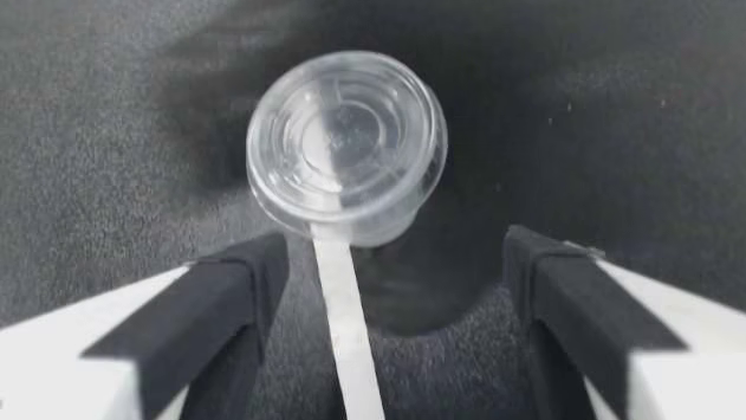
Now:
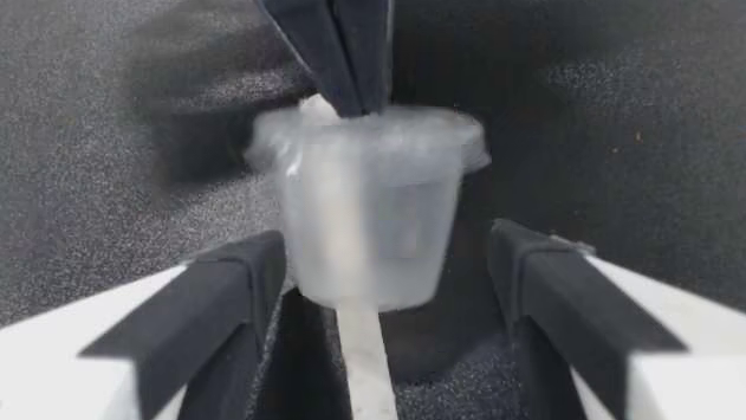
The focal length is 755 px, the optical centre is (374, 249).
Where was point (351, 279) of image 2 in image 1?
[331, 231]
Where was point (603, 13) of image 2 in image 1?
[545, 7]
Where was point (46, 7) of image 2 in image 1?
[64, 13]
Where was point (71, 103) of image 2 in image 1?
[88, 95]
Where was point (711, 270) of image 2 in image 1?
[633, 218]
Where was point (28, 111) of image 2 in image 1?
[51, 103]
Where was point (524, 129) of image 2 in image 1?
[478, 106]
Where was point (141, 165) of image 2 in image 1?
[150, 145]
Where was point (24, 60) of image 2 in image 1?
[45, 59]
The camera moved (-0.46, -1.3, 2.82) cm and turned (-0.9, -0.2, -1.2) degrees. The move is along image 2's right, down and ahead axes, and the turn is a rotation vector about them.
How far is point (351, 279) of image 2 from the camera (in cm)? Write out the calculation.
Match in image 1: (331, 231)
Lens distortion: small
Corrected for the turn = (331, 231) rotated by (0.9, 0.2, 1.2) degrees = (334, 218)
Shift in y = 218 - 279 = -61 px
Pixels from centre = 218 - 249 = -31 px
Depth = (focal length * move down - pixels from centre * move ahead) / shift = (755 * (-1.3) - (-31) * 2.82) / (-61) = (-981.5 - (-87.42)) / (-61) = -894.08 / (-61) = 14.7 cm
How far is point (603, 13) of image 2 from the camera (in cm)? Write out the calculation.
Match in image 1: (545, 7)
Lens distortion: small
Corrected for the turn = (545, 7) rotated by (0.9, 0.2, 1.2) degrees = (554, -3)
Shift in x = 554 - 603 = -49 px
Pixels from centre = 554 - 374 = 180 px
Depth = (focal length * move right - pixels from centre * move ahead) / shift = (755 * (-0.46) - 180 * 2.82) / (-49) = (-347.3 - 507.6) / (-49) = -854.9 / (-49) = 17.4 cm
